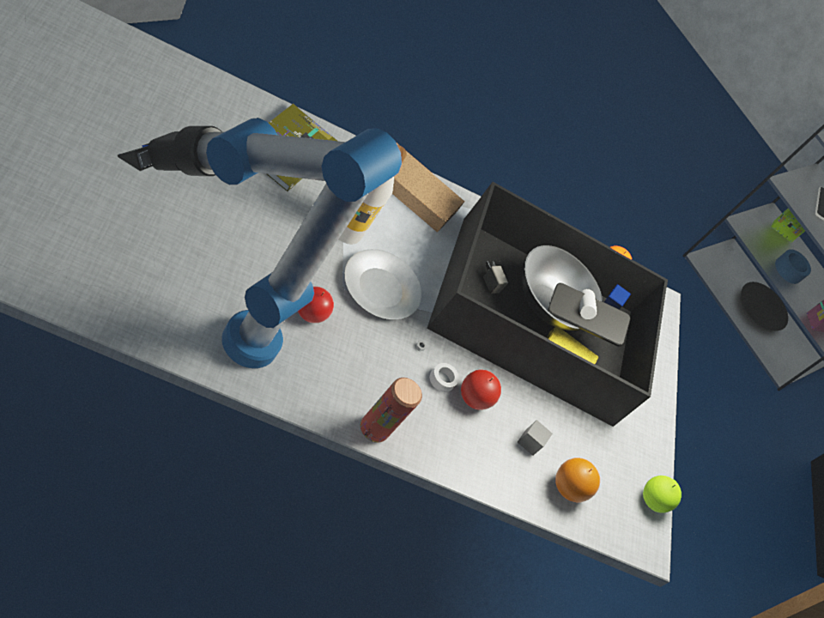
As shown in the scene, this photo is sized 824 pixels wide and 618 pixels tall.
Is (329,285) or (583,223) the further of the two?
(583,223)

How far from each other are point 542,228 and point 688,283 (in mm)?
1804

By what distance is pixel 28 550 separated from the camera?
2326 millimetres

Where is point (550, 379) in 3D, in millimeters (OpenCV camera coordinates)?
(251, 128, 1971)

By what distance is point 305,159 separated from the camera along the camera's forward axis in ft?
4.744

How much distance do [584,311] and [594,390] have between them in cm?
14.9

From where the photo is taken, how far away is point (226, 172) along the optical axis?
5.034 ft

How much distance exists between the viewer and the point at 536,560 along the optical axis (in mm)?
2876

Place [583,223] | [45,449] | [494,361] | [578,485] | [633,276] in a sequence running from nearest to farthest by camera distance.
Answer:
[578,485]
[494,361]
[633,276]
[45,449]
[583,223]

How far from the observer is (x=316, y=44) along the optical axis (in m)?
3.604

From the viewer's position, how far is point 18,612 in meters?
2.251

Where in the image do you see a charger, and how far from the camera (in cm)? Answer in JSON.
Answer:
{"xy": [494, 278], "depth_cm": 204.9}

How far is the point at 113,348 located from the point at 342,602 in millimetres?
1147

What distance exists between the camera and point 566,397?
6.551 feet

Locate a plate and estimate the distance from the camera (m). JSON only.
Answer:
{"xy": [383, 284], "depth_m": 1.963}

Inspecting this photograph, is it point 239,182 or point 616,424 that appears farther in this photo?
point 616,424

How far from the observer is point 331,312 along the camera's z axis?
6.027 feet

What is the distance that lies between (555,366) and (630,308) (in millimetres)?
340

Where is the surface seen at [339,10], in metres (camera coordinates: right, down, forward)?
(-0.250, -1.029, 3.749)
